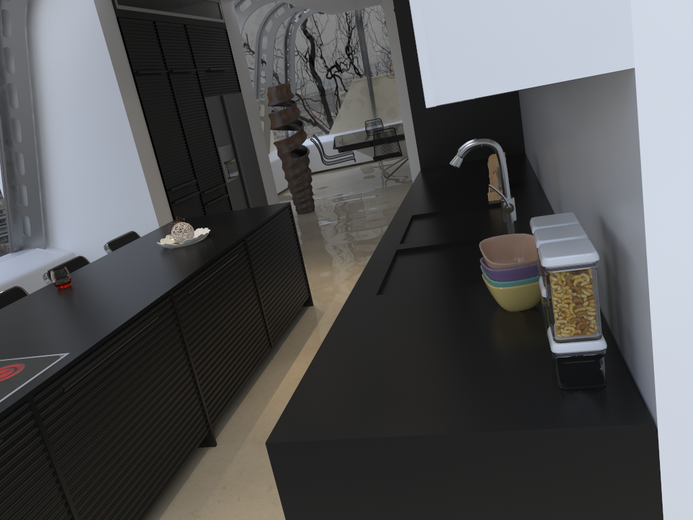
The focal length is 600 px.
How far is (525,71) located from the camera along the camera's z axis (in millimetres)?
1013

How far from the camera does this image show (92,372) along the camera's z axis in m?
2.24

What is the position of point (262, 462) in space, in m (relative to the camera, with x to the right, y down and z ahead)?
(-0.39, 0.95, 2.83)

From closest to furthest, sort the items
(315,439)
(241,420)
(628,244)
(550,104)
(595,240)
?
1. (628,244)
2. (315,439)
3. (595,240)
4. (550,104)
5. (241,420)

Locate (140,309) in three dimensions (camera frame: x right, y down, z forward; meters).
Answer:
(-0.89, 0.21, 2.60)

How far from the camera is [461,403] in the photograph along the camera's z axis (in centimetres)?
136

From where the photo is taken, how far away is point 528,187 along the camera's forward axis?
3392 mm

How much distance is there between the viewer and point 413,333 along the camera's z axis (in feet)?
5.86

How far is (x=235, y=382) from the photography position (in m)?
3.35

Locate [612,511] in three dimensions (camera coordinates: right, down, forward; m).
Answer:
(0.55, 0.52, 1.23)

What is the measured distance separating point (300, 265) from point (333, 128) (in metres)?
8.93

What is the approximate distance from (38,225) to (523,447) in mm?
5481

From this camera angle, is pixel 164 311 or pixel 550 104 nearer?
pixel 550 104

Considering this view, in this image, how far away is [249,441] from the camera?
3.03 metres

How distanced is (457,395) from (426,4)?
0.85 meters

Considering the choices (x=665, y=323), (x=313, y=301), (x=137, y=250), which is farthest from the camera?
(x=313, y=301)

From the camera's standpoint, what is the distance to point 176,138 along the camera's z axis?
5861mm

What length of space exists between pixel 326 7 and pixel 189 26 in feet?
12.8

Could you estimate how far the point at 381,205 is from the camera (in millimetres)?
8180

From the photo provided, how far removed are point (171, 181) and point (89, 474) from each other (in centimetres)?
391

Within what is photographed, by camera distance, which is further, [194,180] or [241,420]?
[194,180]

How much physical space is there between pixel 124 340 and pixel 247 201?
4885 millimetres

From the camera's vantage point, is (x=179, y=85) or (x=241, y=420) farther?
(x=179, y=85)
